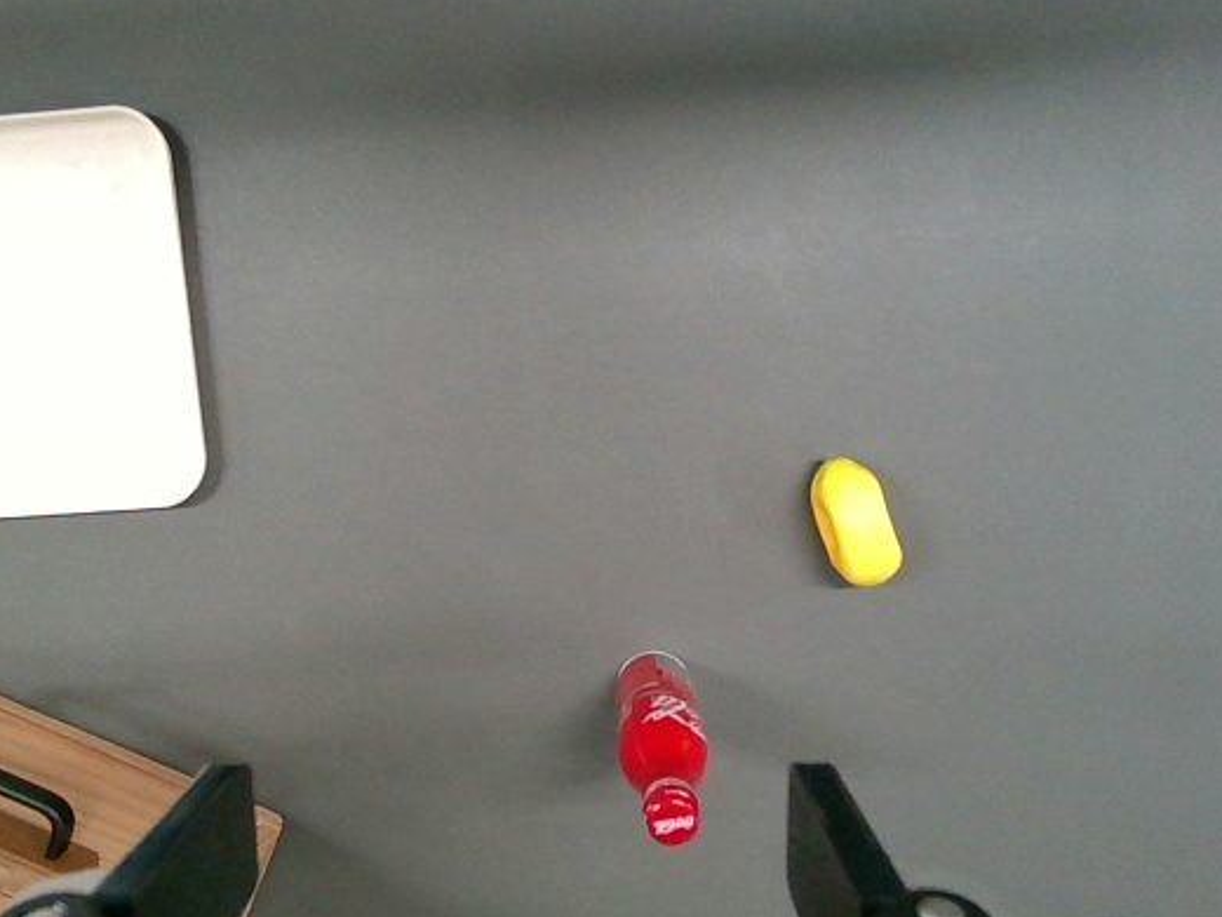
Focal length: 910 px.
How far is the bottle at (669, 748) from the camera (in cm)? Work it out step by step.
Physical span ≈ 4.9 cm
Edges: (618, 750), (705, 747)
Span in pixels = √((705 − 618)² + (750 − 747)²) = 87 px
Distance from the camera = focal length × physical span / span in pixels = 910 × 4.9 / 87 = 51.3 cm
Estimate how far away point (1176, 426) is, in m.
0.609
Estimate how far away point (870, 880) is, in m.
0.105
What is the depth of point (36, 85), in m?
0.589
